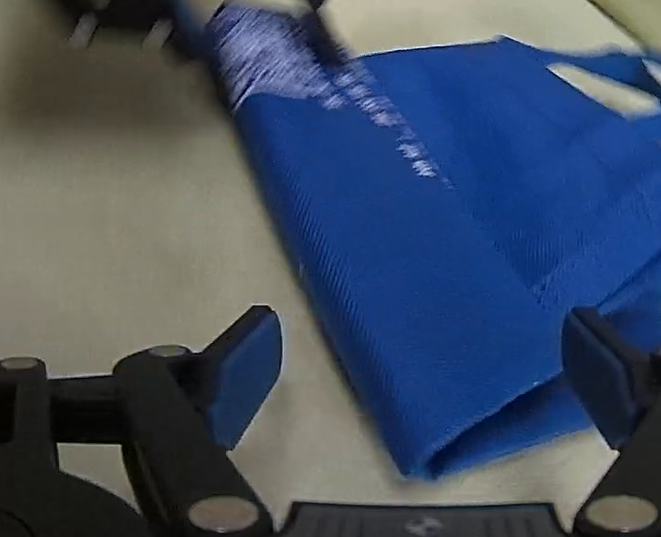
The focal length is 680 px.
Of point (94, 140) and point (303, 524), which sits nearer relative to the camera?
point (303, 524)

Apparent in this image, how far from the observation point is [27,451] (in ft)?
0.233

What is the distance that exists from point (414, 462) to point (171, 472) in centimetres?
10.8

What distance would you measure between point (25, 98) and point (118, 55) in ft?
0.147

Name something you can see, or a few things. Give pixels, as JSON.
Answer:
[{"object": "handles", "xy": [652, 84]}, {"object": "bag", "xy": [466, 209]}]

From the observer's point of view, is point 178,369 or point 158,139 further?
point 158,139

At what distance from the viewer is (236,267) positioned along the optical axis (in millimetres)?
194

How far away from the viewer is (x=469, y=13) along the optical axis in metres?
0.375

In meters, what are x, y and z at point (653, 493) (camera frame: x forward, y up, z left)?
(0.061, -0.024, -0.032)

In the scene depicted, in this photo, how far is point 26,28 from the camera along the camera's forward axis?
22.9 centimetres

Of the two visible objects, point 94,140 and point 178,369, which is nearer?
point 178,369

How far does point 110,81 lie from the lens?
227 millimetres

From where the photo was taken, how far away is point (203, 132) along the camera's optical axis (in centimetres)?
22.6

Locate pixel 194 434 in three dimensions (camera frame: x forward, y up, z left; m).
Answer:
(0.077, -0.020, 0.016)

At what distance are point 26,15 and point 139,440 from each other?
218 mm

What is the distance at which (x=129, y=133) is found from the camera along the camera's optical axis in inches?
8.40

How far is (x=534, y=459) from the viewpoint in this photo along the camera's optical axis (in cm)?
18.9
